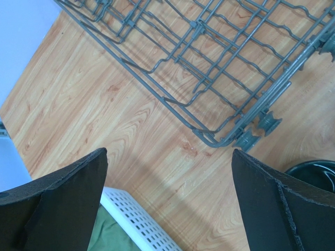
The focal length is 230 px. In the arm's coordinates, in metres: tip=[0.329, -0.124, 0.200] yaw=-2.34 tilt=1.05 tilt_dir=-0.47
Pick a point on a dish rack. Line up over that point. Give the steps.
Dish rack: at (248, 140)
Where the gripper would land: (232, 154)
Offset right in the image ≈ 0.036 m
Offset up in the image ≈ 0.015 m
Image right, in the arm's axes = (cos(yaw), sin(yaw)) = (cos(-2.34), sin(-2.34)) = (-0.696, -0.718)
Image up, in the arm's axes = (-sin(yaw), cos(yaw)) = (0.718, -0.696)
Move = offset right * image right + offset up * image up = 0.036 * (-0.696, -0.718) + 0.015 * (0.718, -0.696) = (-0.014, -0.036) m
Target = tip + move = (0.329, -0.124) + (-0.014, -0.036) = (0.315, -0.160) m
Length of the move = sqrt((-0.014)^2 + (-0.036)^2) = 0.039 m
Lined up to begin with (within 0.02 m)? 0.039 >= 0.02, so no
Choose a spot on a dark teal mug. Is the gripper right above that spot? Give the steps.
Dark teal mug: at (332, 175)
Where the gripper would land: (232, 154)
Offset right in the image ≈ 0.112 m
Offset up in the image ≈ -0.021 m
Image right, in the arm's axes = (cos(yaw), sin(yaw)) = (cos(-2.34), sin(-2.34)) = (-0.696, -0.718)
Image up, in the arm's axes = (-sin(yaw), cos(yaw)) = (0.718, -0.696)
Move = offset right * image right + offset up * image up = 0.112 * (-0.696, -0.718) + (-0.021) * (0.718, -0.696) = (-0.093, -0.066) m
Target = tip + move = (0.329, -0.124) + (-0.093, -0.066) = (0.236, -0.190) m
Length of the move = sqrt((-0.093)^2 + (-0.066)^2) = 0.114 m
Lined up (within 0.02 m)? 0.114 >= 0.02, so no
